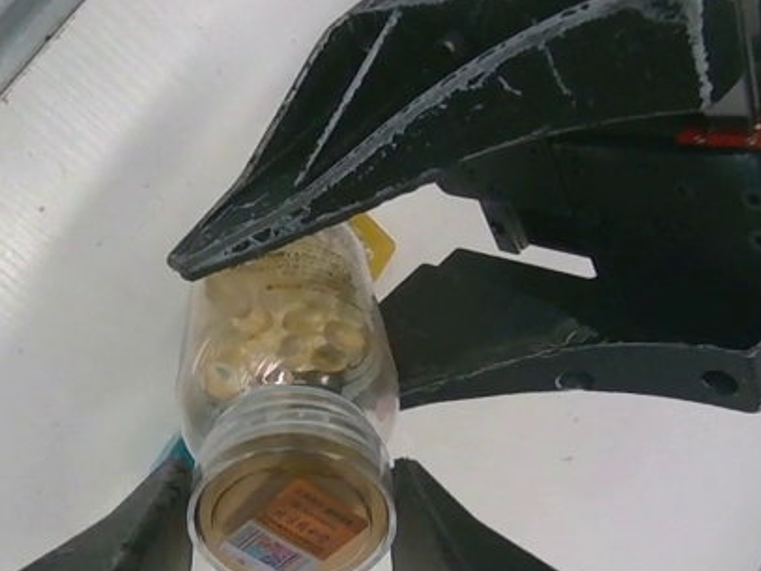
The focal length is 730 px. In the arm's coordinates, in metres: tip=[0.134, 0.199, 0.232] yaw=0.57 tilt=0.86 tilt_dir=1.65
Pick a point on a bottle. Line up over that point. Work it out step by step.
Bottle: pixel (288, 380)
Spot straight below the gripper: (295, 477)
Offset right in the picture ≈ -0.001 m
Offset up in the picture ≈ 0.020 m
Picture right, in the arm's axes = (cos(yaw), sin(yaw)) = (cos(0.57), sin(0.57)) = (0.842, 0.540)
Picture up, in the arm's axes = (-sin(yaw), cos(yaw)) = (-0.540, 0.842)
Move = offset right × picture right + offset up × picture up = -0.001 × (0.842, 0.540) + 0.020 × (-0.540, 0.842) = (-0.012, 0.016) m
New position = tip + move = (0.134, 0.199) + (-0.012, 0.016) = (0.122, 0.215) m
Distance to move = √((-0.012)² + 0.016²) = 0.02000 m
Lined up already (within 0.02 m)? 0.02000 ≥ 0.02, so no
